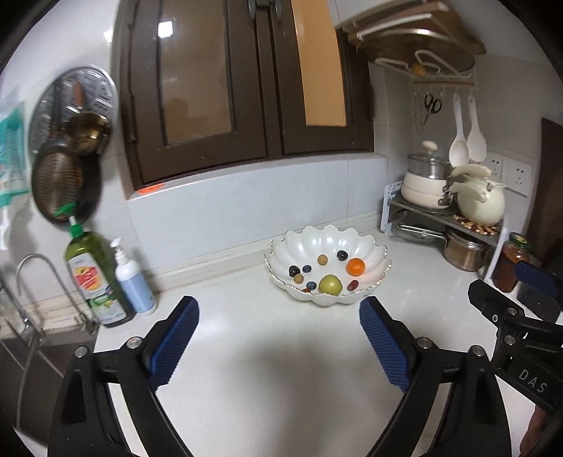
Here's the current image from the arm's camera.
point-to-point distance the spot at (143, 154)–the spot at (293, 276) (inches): 18.8
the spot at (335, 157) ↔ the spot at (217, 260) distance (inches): 17.6
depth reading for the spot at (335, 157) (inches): 23.6
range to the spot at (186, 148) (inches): 18.5
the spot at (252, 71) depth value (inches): 17.3
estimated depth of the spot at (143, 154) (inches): 16.8
